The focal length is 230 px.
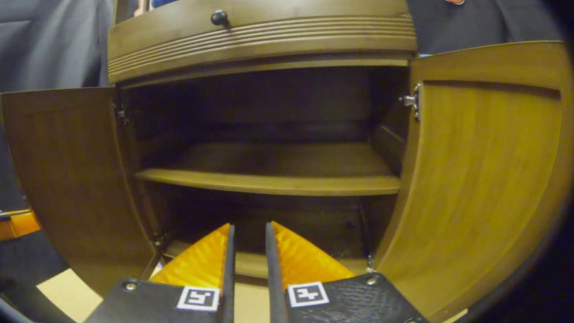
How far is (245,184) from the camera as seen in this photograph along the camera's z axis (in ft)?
1.264

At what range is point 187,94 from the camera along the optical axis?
58.9 centimetres

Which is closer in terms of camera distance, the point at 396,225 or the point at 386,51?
the point at 386,51

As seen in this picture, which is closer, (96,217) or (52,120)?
(52,120)

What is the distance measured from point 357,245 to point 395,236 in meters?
0.234

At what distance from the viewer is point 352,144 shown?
22.65 inches

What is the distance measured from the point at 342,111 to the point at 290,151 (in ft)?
0.659

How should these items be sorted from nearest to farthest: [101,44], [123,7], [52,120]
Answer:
[52,120] < [123,7] < [101,44]

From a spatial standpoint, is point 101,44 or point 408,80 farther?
point 101,44

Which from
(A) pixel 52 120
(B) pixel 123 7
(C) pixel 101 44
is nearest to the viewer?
(A) pixel 52 120

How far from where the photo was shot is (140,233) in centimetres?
43.2

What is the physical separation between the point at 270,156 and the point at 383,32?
371mm

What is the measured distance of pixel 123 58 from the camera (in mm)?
292

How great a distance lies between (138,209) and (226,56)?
1.385 ft

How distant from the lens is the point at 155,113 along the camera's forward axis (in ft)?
1.516

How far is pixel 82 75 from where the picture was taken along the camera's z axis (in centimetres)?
52.9

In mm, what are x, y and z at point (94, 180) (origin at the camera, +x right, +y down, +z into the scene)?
(-349, 56, 307)

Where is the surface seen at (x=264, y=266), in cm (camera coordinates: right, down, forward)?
(-4.2, 29.1, 49.3)

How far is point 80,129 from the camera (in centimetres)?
26.5

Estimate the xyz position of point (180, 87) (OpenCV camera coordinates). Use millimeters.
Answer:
(-297, -237, 555)

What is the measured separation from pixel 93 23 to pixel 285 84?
834mm

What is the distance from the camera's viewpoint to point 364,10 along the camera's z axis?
230 mm

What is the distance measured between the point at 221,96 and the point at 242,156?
0.256 meters
